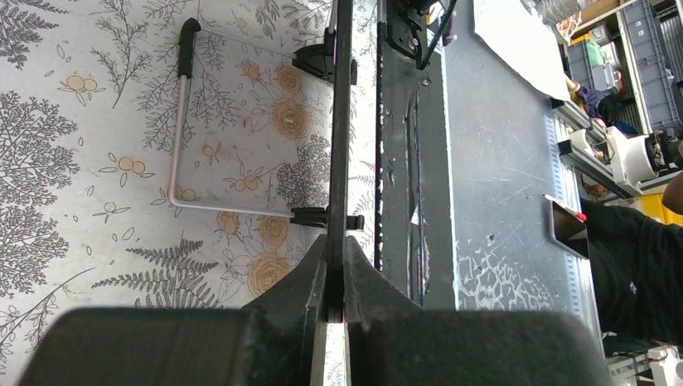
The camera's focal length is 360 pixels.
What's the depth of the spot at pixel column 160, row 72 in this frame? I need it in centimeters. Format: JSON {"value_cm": 26.9}
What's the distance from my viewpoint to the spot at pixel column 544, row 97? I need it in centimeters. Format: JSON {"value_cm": 74.0}
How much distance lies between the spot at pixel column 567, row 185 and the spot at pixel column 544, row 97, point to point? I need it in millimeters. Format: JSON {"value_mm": 191}
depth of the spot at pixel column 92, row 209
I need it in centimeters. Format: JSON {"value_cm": 22.4}
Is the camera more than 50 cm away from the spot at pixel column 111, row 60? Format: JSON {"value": false}
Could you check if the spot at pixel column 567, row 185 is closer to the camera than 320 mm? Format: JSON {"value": false}
